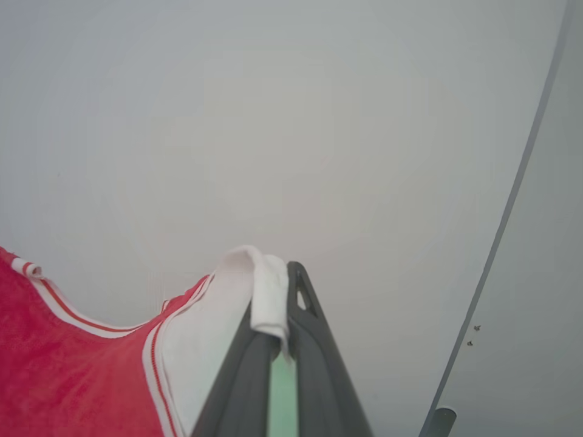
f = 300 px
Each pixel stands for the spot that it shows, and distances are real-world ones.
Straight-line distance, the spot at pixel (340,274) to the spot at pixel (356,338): 130 millimetres.
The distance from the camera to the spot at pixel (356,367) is 542 millimetres.
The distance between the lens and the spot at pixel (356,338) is 517 millimetres.
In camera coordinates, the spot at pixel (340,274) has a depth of 474 millimetres.
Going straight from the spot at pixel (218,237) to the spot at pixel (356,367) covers 338 millimetres.
